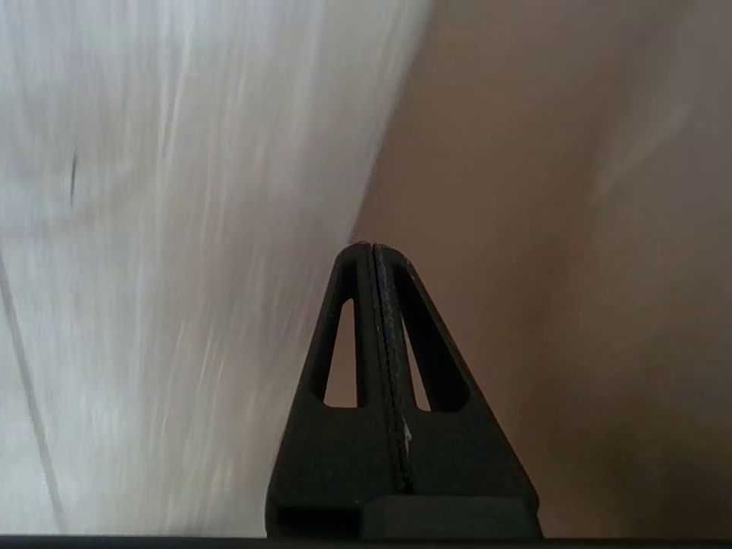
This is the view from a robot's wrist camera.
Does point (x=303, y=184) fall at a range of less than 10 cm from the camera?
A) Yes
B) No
B) No
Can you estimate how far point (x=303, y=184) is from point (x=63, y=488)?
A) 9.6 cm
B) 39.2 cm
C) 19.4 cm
C) 19.4 cm
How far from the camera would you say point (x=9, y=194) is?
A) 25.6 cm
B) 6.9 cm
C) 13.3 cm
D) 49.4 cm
C) 13.3 cm
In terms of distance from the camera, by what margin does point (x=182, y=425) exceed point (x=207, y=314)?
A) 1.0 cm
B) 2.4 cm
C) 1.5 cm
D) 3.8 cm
D) 3.8 cm
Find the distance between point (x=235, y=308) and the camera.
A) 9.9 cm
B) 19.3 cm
B) 19.3 cm
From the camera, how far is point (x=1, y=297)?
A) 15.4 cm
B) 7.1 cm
A) 15.4 cm
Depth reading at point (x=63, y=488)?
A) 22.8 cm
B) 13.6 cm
A) 22.8 cm
